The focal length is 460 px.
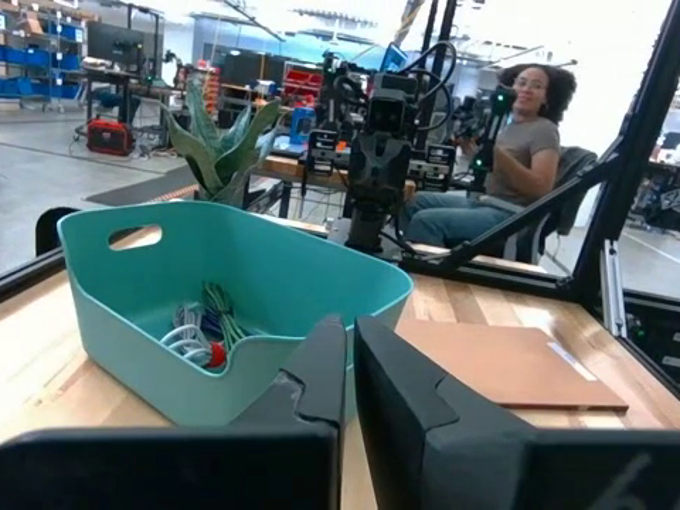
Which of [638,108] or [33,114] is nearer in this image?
[638,108]

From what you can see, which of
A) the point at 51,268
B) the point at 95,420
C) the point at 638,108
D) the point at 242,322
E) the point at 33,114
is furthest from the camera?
the point at 33,114

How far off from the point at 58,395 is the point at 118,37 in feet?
17.661

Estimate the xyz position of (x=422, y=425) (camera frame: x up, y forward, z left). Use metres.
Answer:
(-0.023, 0.061, -0.011)

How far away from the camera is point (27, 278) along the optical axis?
1.620ft

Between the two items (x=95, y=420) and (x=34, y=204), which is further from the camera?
(x=34, y=204)

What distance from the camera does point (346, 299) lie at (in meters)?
0.409

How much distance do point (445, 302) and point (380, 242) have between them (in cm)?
16.1

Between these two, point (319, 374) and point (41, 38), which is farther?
point (41, 38)

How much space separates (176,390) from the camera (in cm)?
32.4

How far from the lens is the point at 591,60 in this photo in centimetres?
453.0

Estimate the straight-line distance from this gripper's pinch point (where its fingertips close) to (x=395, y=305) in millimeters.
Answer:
224

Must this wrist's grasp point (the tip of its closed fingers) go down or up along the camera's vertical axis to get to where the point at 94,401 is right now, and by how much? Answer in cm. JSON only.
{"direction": "down", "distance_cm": 9.5}

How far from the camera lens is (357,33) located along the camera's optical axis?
462.7cm

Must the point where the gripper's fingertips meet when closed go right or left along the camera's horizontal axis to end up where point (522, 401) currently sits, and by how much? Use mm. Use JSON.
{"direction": "right", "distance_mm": 171}

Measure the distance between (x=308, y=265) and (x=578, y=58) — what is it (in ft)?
16.762

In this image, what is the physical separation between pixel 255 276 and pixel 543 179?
1.622m

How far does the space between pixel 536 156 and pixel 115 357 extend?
1802 millimetres

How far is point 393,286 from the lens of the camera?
38.1cm

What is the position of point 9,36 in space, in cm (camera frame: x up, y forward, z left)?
(224.5, 450.2, 339.0)

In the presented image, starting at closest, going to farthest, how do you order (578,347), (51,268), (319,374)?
(319,374) < (51,268) < (578,347)

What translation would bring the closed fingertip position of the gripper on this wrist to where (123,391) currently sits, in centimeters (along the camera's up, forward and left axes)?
(-9.2, 25.4, 18.1)

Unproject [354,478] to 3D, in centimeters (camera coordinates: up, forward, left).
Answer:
(-15.9, 32.5, -1.0)

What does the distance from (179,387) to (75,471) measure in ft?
1.021

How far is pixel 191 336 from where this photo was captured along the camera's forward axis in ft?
1.411

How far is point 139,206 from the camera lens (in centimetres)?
42.6

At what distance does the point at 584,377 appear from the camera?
0.520 m
